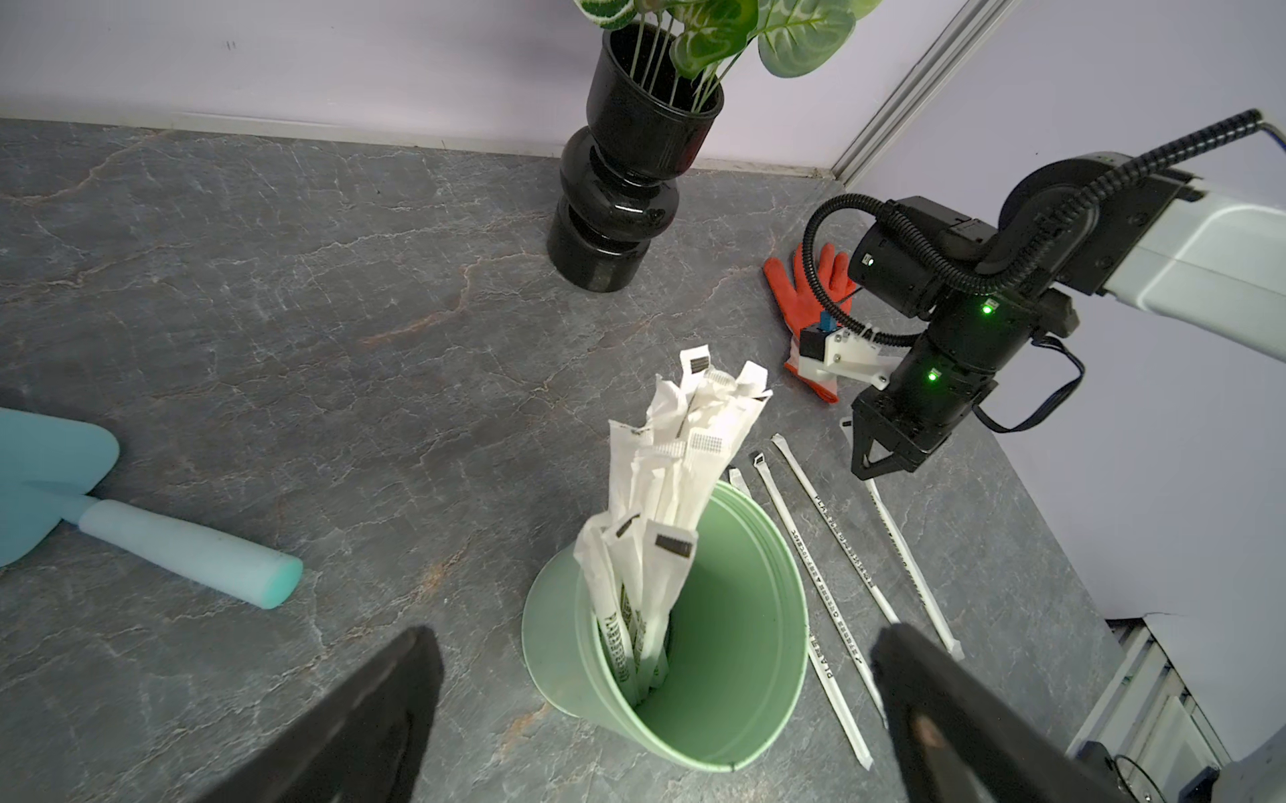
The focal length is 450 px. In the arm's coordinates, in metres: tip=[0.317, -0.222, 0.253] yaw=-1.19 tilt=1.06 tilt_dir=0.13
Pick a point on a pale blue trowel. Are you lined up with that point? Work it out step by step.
Pale blue trowel: pixel (243, 573)
Where the gripper would land, going straight down: (498, 672)
Error right in the picture: about -0.137 m
Error up in the picture: about 0.041 m
Picture right, in the arm's axes = (cos(yaw), sin(yaw)) = (cos(-1.19), sin(-1.19)) = (0.372, -0.928)
Picture up, in the arm's axes = (-sin(yaw), cos(yaw)) = (0.928, 0.372)
Move = error right * picture right + error up * picture up = -0.137 * (0.372, -0.928) + 0.041 * (0.928, 0.372) = (-0.013, 0.142) m
New position = tip + move = (0.317, -0.222) + (-0.013, 0.142) = (0.304, -0.080) m
Length of the move = sqrt((-0.013)^2 + 0.142^2) = 0.143 m
Lined up (within 0.02 m)? 0.143 >= 0.02, so no
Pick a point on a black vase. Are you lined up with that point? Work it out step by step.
Black vase: pixel (636, 146)
Where the gripper would land, going straight down: (498, 672)
Error right in the picture: about 0.024 m
Error up in the picture: about 0.289 m
Picture right, in the arm's axes = (cos(yaw), sin(yaw)) = (cos(-1.19), sin(-1.19)) = (0.372, -0.928)
Picture up, in the arm's axes = (-sin(yaw), cos(yaw)) = (0.928, 0.372)
Move = error right * picture right + error up * picture up = 0.024 * (0.372, -0.928) + 0.289 * (0.928, 0.372) = (0.277, 0.085) m
New position = tip + move = (0.317, -0.222) + (0.277, 0.085) = (0.594, -0.137) m
Length of the move = sqrt(0.277^2 + 0.085^2) = 0.290 m
Lined up (within 0.02 m)? 0.290 >= 0.02, so no
